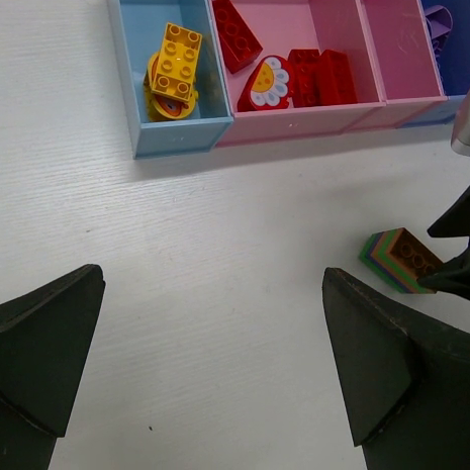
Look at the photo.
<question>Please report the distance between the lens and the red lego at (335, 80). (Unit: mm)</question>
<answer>380 mm.</answer>
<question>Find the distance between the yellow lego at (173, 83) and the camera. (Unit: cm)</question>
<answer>33.0 cm.</answer>
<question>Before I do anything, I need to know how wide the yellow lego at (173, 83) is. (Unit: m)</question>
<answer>0.032 m.</answer>
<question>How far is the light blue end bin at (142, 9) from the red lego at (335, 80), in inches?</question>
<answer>7.8 in.</answer>
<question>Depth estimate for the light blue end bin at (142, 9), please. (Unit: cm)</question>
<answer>38.2 cm.</answer>
